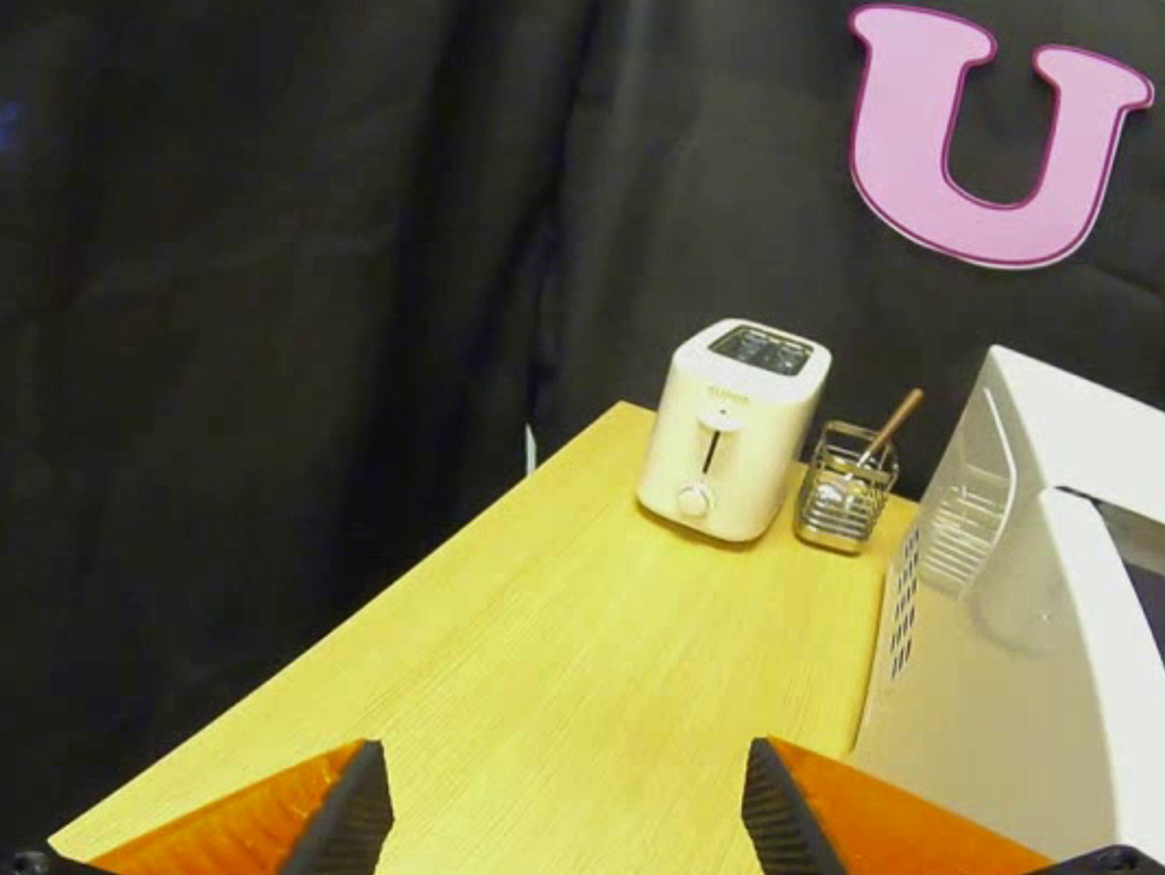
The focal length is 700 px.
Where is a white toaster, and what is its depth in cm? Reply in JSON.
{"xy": [731, 428], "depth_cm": 53.6}
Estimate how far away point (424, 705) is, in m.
0.372
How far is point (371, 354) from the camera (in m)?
0.557
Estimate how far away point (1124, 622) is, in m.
0.173
